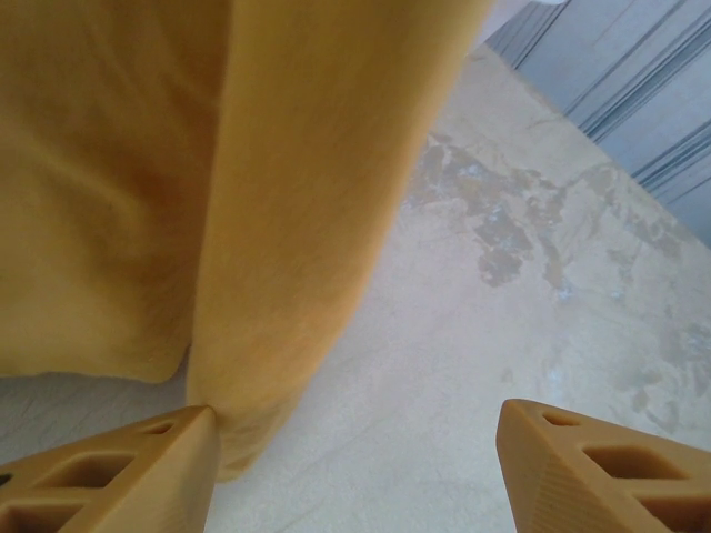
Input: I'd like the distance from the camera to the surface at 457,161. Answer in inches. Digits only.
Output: 12.1
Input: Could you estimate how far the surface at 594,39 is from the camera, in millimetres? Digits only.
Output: 406
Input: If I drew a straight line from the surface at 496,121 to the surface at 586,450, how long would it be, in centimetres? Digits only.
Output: 32.3
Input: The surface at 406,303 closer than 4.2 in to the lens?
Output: Nope
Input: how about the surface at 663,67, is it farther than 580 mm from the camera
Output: Nope
